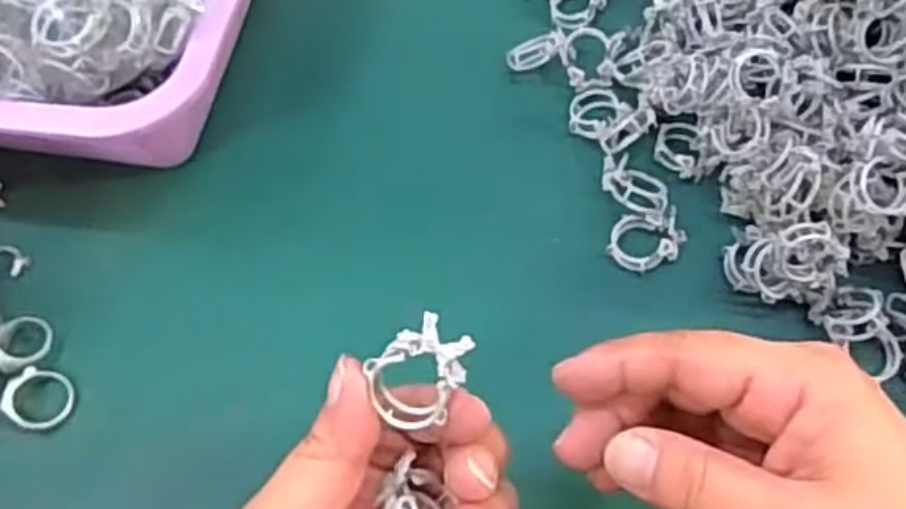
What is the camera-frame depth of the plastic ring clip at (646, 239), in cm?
40.0
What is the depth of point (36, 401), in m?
0.36
